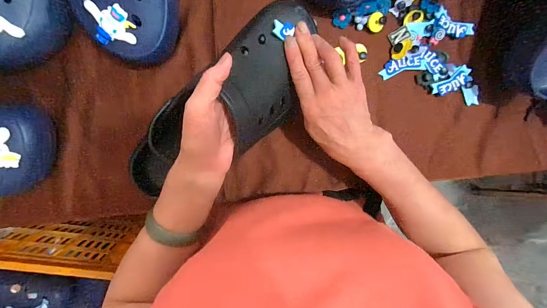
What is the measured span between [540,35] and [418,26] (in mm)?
139

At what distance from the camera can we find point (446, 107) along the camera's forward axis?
0.393 meters

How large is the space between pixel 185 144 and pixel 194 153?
12 millimetres

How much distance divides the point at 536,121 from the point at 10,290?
1.167 m

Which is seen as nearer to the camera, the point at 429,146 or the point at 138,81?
the point at 138,81

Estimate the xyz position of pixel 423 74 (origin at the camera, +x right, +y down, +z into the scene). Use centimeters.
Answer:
(20.5, -10.9, 37.3)

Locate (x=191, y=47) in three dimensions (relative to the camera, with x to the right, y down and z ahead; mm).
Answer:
(-106, -136, 346)

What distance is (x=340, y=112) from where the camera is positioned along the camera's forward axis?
28.5 cm

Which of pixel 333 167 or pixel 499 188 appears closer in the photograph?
pixel 333 167

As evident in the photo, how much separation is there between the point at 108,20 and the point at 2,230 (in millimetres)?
732

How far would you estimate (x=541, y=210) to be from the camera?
101.7 cm

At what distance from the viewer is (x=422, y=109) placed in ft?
1.345

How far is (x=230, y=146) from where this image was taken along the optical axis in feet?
0.950

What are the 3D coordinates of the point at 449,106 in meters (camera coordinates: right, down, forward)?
(0.252, -0.068, 0.392)

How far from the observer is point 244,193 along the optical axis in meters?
0.372

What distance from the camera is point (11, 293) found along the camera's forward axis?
28.35 inches

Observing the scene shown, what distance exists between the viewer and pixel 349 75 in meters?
0.298

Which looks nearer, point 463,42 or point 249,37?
point 249,37

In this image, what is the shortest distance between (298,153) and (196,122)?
162 millimetres

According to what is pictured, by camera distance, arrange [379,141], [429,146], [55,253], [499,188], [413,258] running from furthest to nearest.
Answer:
[499,188]
[55,253]
[429,146]
[379,141]
[413,258]

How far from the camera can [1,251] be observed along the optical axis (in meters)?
0.615

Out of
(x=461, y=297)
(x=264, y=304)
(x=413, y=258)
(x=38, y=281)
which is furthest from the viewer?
(x=38, y=281)

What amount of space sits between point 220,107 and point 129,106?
0.158 m
